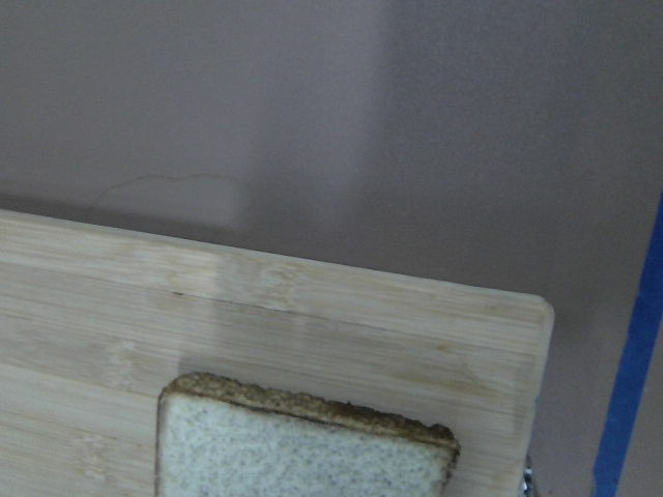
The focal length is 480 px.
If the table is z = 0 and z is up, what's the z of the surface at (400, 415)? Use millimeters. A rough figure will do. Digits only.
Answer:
18
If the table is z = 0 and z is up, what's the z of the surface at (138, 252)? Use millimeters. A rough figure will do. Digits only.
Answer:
17
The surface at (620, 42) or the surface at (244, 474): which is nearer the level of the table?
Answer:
surface at (620, 42)
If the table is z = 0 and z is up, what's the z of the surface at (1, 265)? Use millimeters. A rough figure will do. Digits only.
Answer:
17
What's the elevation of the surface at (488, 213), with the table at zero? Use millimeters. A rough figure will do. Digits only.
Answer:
0
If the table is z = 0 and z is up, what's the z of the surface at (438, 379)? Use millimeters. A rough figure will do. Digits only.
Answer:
17
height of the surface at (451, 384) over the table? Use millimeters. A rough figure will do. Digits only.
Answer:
17
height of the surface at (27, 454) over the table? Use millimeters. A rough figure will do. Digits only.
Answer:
17
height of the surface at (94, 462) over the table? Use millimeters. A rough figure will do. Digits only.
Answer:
17
